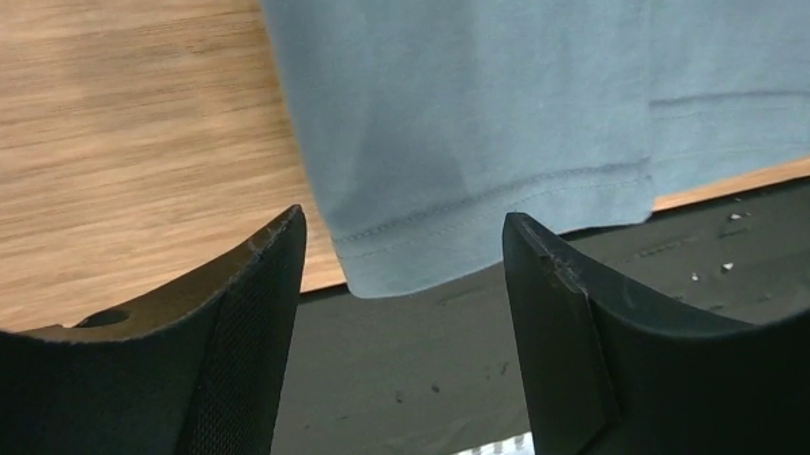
[INFO] required lateral move for the blue fabric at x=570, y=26: Right
[INFO] gripper approach offset of the blue fabric: 6.0 cm
